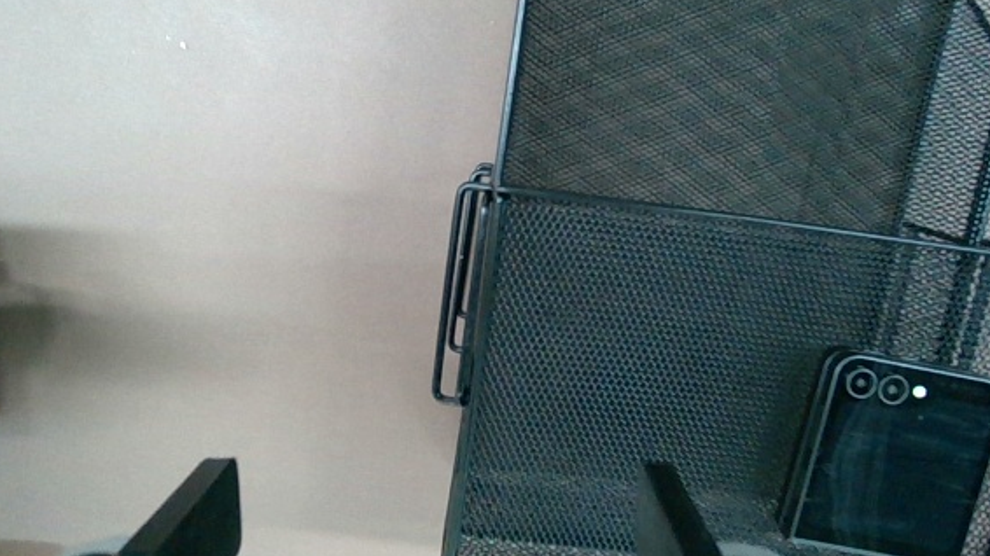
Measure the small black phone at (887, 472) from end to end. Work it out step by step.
True size ~ 8.2 cm
Endpoints: (865, 553), (919, 363)
Size in pixels = sqrt((919 - 865)**2 + (553 - 363)**2) = 198 px
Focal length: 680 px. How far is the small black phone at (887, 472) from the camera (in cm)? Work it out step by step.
Distance from the camera = focal length * true size / size in pixels = 680 * 8.2 / 198 = 28.2 cm
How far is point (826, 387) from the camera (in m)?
0.264
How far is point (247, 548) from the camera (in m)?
0.427
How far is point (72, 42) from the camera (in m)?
0.378
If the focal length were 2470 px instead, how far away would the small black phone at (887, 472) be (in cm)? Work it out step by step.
Distance from the camera = focal length * true size / size in pixels = 2470 * 8.2 / 198 = 102.3 cm
